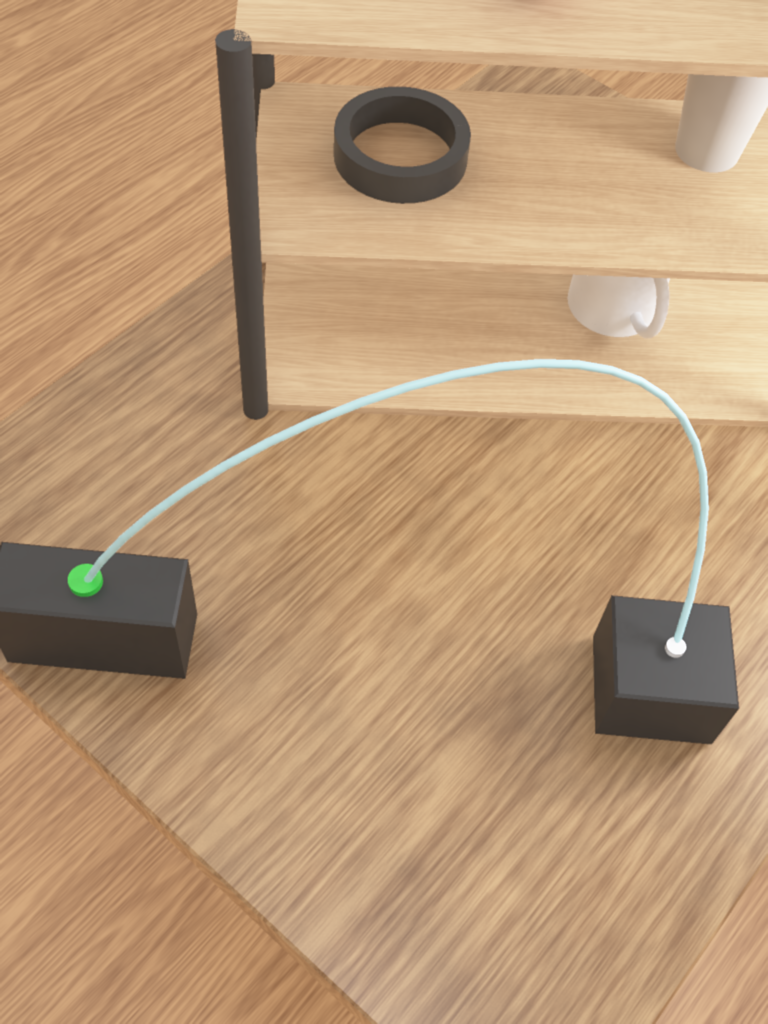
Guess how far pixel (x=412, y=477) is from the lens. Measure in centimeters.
Close to 91cm.

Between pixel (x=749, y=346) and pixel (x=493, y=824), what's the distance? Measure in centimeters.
About 48cm, straight-line.

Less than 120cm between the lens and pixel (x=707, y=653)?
yes

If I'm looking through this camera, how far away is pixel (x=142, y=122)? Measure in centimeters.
Looks like 212cm.

